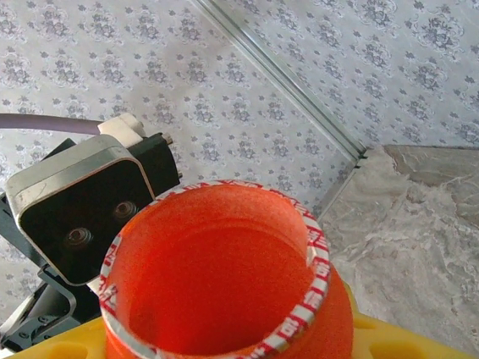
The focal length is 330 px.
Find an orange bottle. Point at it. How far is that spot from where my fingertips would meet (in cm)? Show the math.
Where the fingertips would meet: pixel (234, 328), depth ≈ 9.3 cm
Orange bottle: pixel (226, 312), depth ≈ 10.1 cm
Ahead = object depth - fingertip depth = 10.1 - 9.3 = 0.8 cm
Right of the fingertips ≈ -0.2 cm
Down from the fingertips ≈ -0.2 cm
Straight-line distance = √(ahead² + right² + down²) = √(0.8² + (-0.2)² + (-0.2)²) = 0.8 cm
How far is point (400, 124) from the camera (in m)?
0.65
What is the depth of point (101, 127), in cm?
14.6
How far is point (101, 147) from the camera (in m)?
0.11
